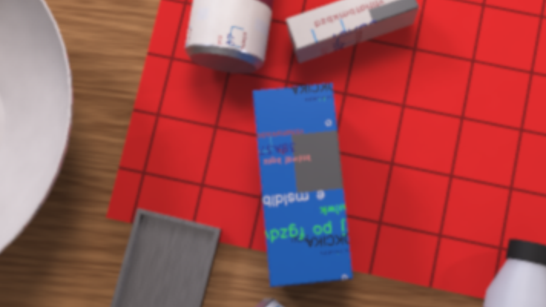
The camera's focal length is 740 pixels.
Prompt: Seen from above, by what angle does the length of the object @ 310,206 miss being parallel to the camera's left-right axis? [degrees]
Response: 85

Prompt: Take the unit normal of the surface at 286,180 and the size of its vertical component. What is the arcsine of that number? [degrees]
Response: 90

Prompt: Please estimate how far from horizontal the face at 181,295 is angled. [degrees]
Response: 0

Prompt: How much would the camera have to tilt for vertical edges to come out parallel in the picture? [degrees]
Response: 80

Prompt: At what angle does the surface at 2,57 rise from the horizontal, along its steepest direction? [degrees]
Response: 32

